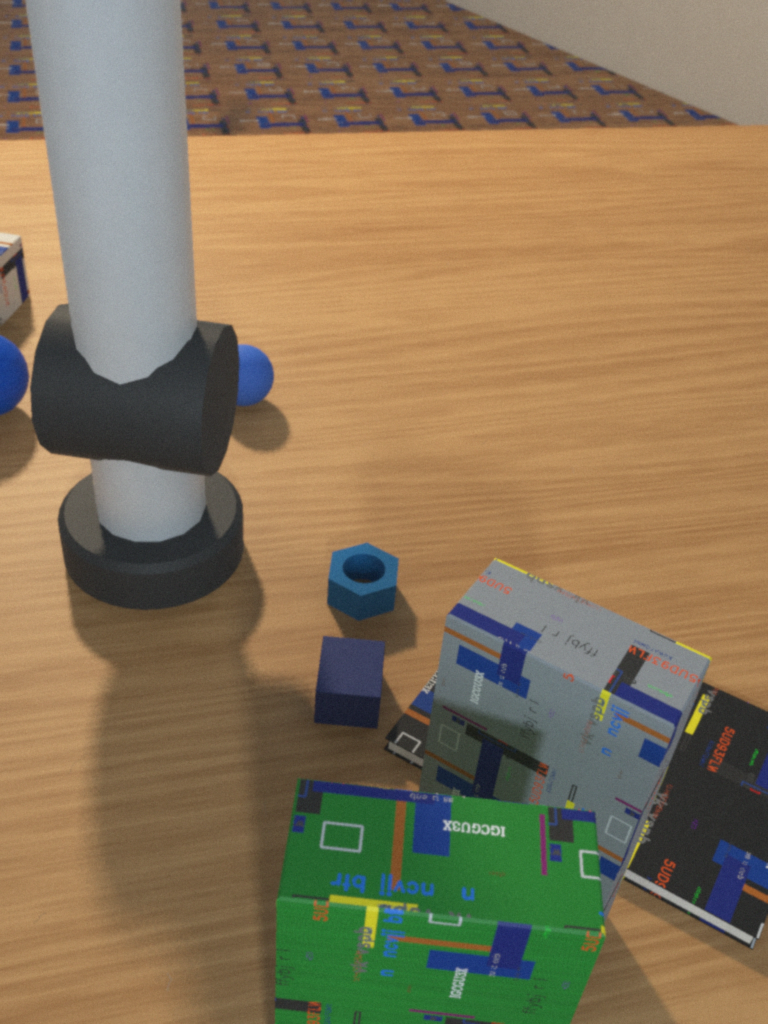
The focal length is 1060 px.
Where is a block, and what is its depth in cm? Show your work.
Location: (349, 682)
Opposite edges: (345, 725), (353, 639)
Span in the image = sqrt((353 - 345)^2 + (725 - 639)^2) = 86 px
True span: about 4.4 cm
Depth = focal length * true span / span in the image = 1060 * 4.4 / 86 = 54.2 cm
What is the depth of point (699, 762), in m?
0.529
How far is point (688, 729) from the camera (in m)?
0.545
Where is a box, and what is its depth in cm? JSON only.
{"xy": [558, 708], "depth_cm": 36.3}
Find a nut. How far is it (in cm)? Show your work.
Location: (365, 568)
Opposite edges: (328, 578), (396, 584)
Span in the image = sqrt((396 - 328)^2 + (584 - 578)^2) = 68 px
True span: about 3.8 cm
Depth = focal length * true span / span in the image = 1060 * 3.8 / 68 = 59.2 cm
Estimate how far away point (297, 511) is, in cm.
66.8
